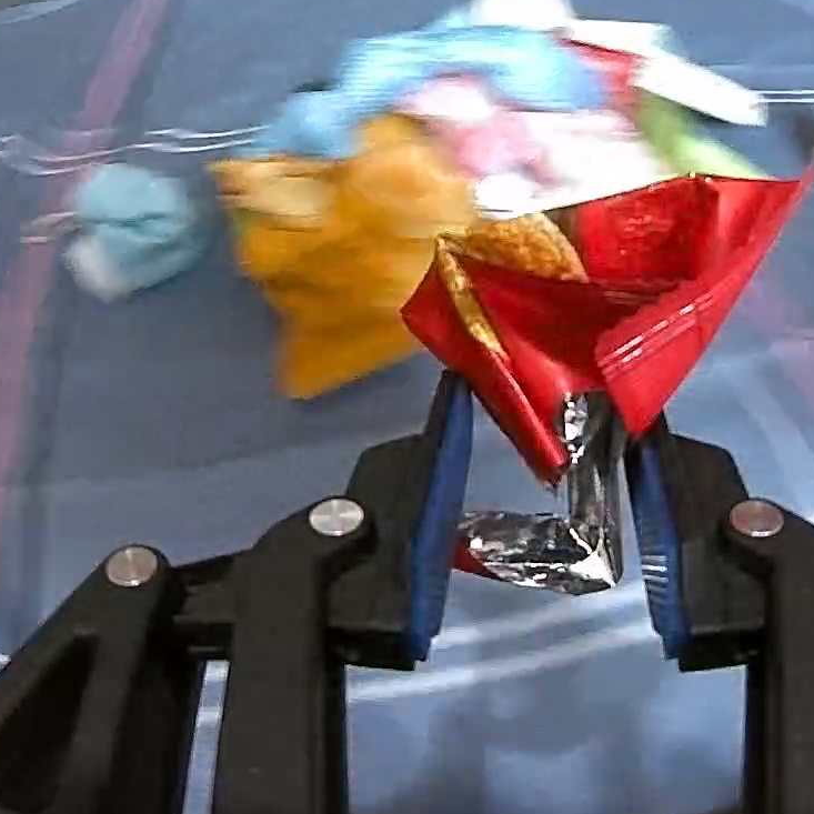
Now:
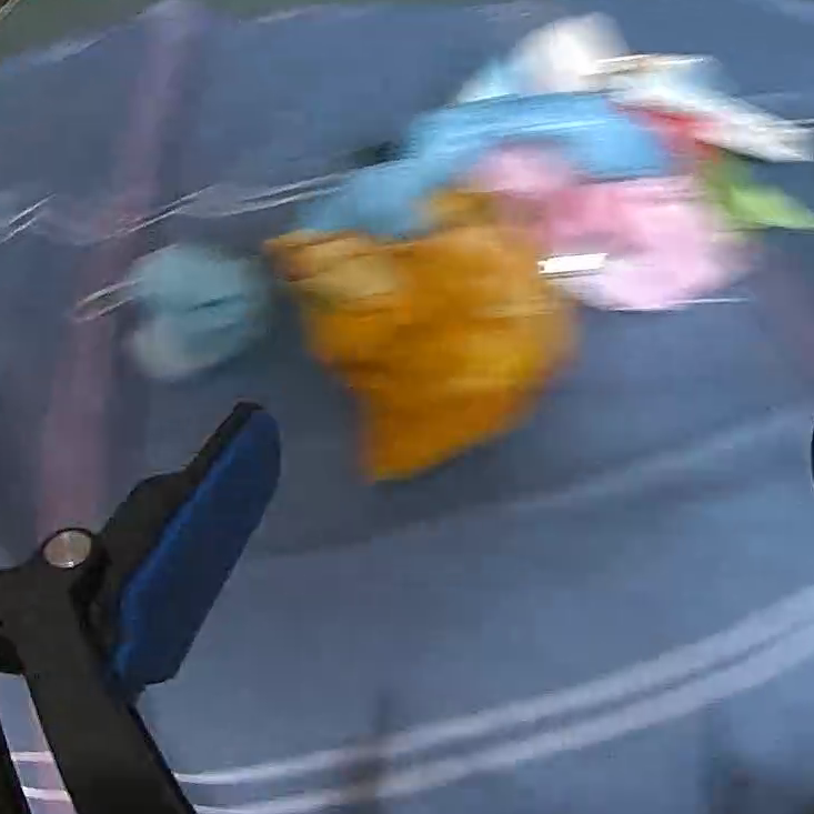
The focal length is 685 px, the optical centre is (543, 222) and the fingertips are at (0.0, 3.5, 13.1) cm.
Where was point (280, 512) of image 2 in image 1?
[194, 429]
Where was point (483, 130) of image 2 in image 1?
[421, 60]
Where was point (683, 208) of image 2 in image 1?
[618, 147]
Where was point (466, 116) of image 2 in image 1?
[406, 45]
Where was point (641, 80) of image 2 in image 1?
[593, 31]
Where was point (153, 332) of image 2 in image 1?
[94, 248]
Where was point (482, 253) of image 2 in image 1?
[404, 174]
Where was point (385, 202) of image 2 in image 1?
[320, 126]
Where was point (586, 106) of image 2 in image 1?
[525, 40]
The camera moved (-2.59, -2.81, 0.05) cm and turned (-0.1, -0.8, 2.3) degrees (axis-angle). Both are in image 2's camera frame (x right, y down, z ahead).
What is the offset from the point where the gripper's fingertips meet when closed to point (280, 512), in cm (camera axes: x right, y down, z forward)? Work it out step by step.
Same point in image 1: (194, 429)
Lens distortion: too large to triangulate
Depth by eye ≈ 22.4 cm
Right of the camera ≈ -9.8 cm
Down from the camera ≈ 10.8 cm
Offset = (right, down, depth) − fingertips = (-9.8, 10.8, 22.4) − (0.0, 3.5, 13.1) = (-9.8, 7.3, 9.3) cm
Between the fingers? no
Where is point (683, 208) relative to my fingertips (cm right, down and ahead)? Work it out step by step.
Same point in image 1: (618, 147)
Lens distortion: small
With the camera's turn undone = (618, 147) rotated by (0.1, 0.8, -2.3) degrees = (625, 143)
Parallax in y = 143 − 208 = -65 px
Pixels from centre = 143 − 222 = -79 px
Depth = (focal length × move down − pixels from centre × move ahead) ÷ parallax = (685 × (-2.81) − (-79) × 0.05) ÷ (-65) = (-1924.85 − (-3.95)) ÷ (-65) = -1920.9 ÷ (-65) = 29.6 cm
Right of the camera = (x − centre x) × depth ÷ focal length = (683 − 543) × 29.6 ÷ 685 = 6.0 cm
Down from the camera = (y − centre y) × depth ÷ focal length = (208 − 222) × 29.6 ÷ 685 = -0.6 cm
Offset = (right, down, depth) − fingertips = (6.0, -0.6, 29.6) − (0.0, 3.5, 13.1) = (6.0, -4.1, 16.5) cm
Between the fingers? no
